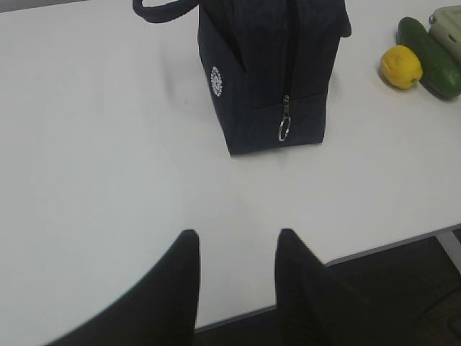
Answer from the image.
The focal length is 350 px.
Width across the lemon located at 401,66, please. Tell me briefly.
About 0.060 m, judging by the image.
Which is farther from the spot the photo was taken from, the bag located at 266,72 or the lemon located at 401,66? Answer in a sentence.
The lemon is further away.
